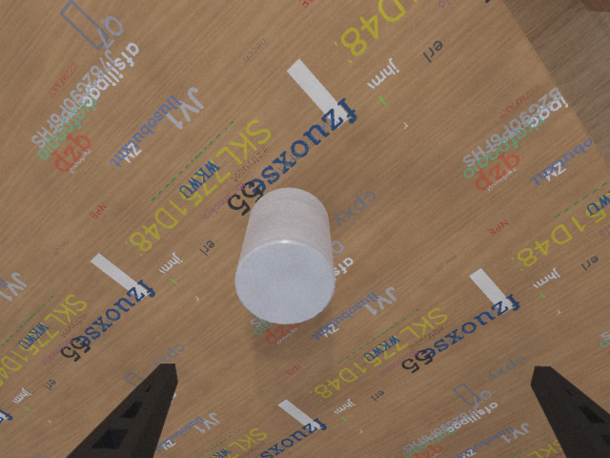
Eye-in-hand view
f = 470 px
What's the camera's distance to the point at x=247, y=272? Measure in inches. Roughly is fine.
9
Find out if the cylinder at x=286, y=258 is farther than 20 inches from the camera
No.
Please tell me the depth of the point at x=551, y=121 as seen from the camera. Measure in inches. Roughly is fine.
10
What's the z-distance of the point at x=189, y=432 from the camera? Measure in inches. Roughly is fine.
14
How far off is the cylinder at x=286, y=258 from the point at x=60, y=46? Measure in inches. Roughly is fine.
6
